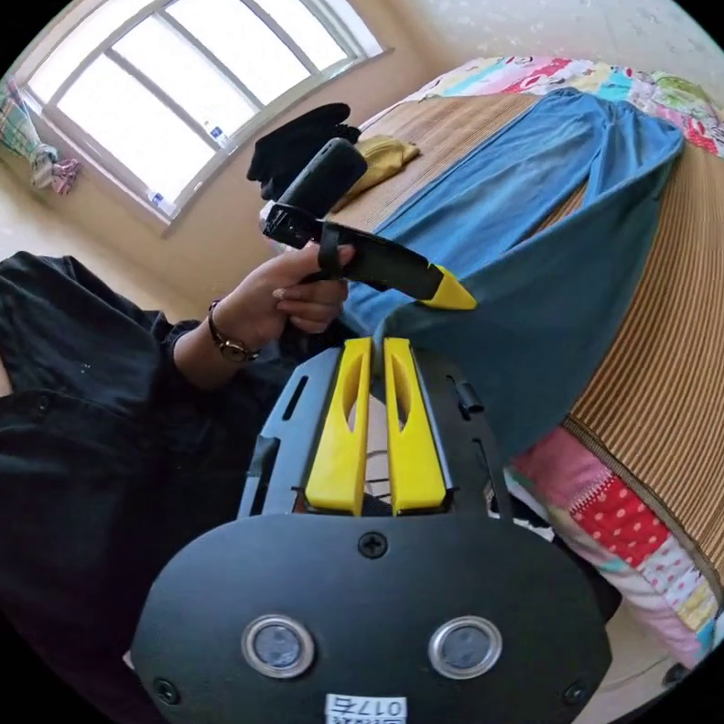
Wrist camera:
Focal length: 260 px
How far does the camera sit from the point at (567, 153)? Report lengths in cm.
About 29.3 cm.
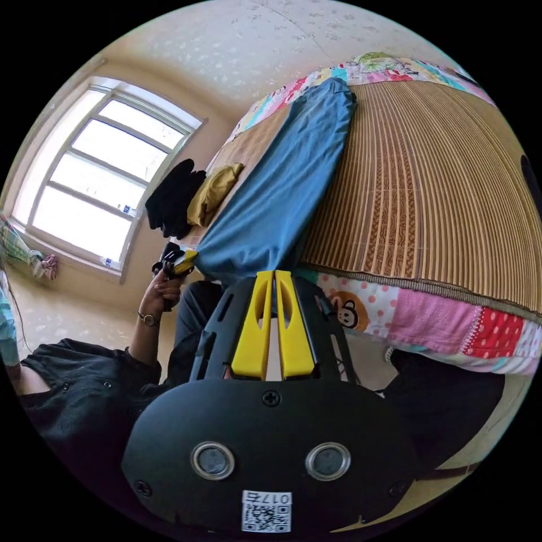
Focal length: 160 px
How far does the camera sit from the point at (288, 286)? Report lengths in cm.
About 10.5 cm.
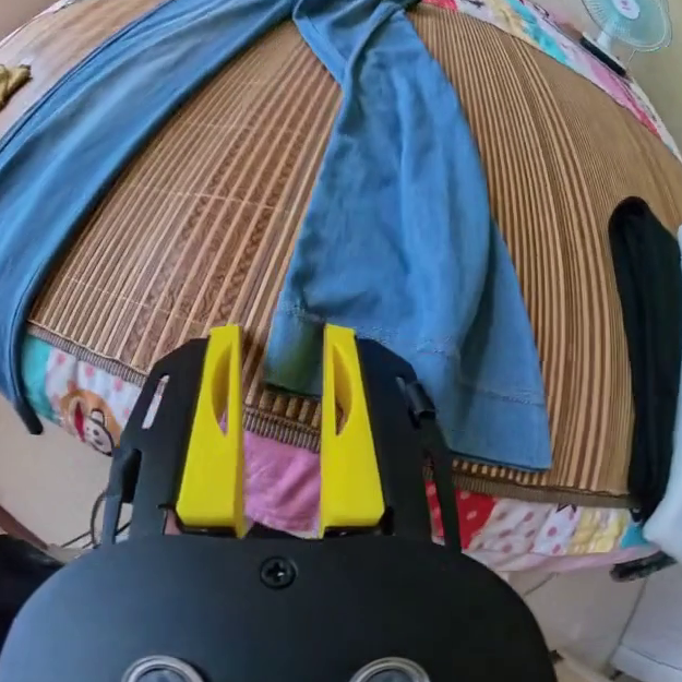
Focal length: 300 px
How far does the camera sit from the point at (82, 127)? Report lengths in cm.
About 19.9 cm.
